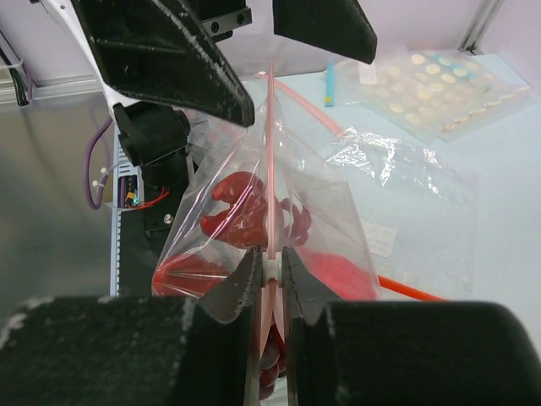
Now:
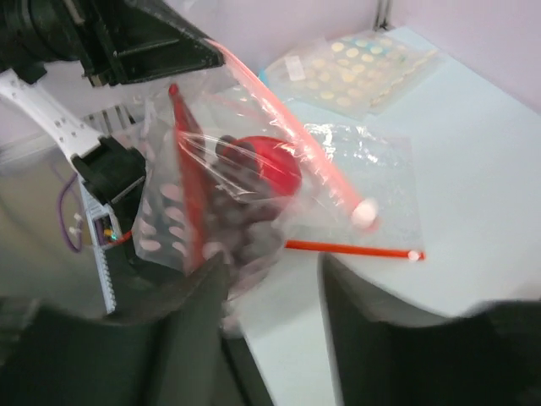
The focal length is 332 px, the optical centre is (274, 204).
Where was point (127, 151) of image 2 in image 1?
[175, 114]
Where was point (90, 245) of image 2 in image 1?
[109, 205]
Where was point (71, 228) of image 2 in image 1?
[95, 182]
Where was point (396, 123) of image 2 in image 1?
[466, 155]
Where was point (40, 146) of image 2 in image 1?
[84, 89]
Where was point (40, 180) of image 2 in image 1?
[77, 123]
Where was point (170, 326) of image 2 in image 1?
on the gripper
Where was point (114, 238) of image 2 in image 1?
[136, 203]
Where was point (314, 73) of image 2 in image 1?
[387, 80]
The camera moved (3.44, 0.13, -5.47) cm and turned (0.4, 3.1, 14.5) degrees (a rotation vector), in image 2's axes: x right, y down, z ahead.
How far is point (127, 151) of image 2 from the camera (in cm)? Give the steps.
Same point in image 1: (175, 114)
Lens distortion: small
Without the rotation = (175, 114) rotated by (-0.4, -3.1, -14.5) degrees = (136, 145)
Shift in x = 136 - 127 = 9 px, too small to triangulate
Depth ≈ 47.0 cm
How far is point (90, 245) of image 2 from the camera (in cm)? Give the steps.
Same point in image 1: (109, 205)
Lens distortion: small
Without the rotation = (109, 205) rotated by (-0.4, -3.1, -14.5) degrees = (92, 252)
Shift in y = 252 - 245 = 7 px, too small to triangulate
Depth ≈ 54.7 cm
